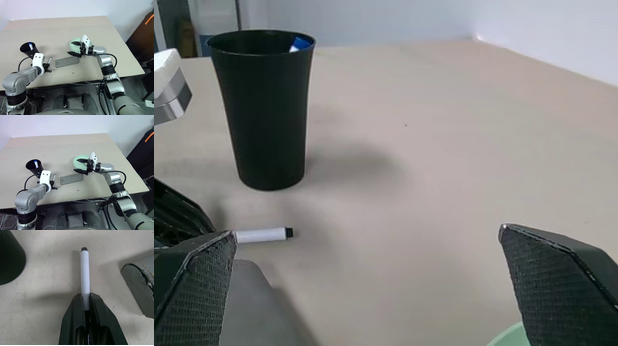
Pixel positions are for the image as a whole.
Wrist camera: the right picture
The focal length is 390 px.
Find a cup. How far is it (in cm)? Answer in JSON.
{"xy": [263, 107], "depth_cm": 28.5}
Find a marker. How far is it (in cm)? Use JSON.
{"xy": [258, 235], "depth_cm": 27.7}
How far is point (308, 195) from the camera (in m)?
0.330
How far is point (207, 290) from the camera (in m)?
0.081
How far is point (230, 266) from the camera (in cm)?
9.9
